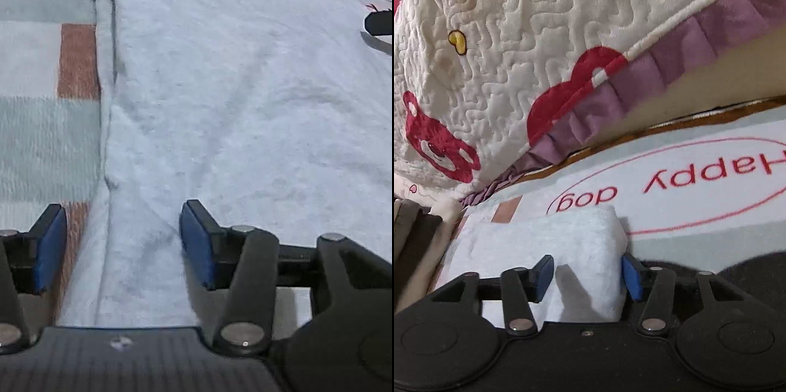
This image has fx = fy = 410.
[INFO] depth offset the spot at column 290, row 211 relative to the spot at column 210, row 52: -0.046 meters.
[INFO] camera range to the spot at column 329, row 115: 0.218 meters.
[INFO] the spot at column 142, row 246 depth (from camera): 0.147 meters.
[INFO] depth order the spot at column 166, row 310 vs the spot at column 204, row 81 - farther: The spot at column 204, row 81.
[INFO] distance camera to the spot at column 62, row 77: 0.211 meters.
